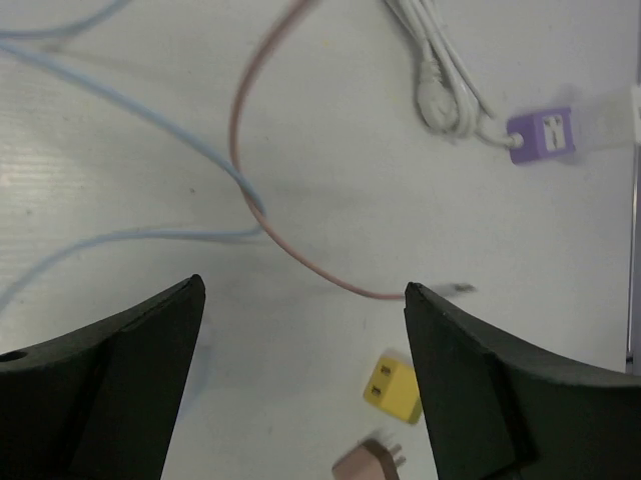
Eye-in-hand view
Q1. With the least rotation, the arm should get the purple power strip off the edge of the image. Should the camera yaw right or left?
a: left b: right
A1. a

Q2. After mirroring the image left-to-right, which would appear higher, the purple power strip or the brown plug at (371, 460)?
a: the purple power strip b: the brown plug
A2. a

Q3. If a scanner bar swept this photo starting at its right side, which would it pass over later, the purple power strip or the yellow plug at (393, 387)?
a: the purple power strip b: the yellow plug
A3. b

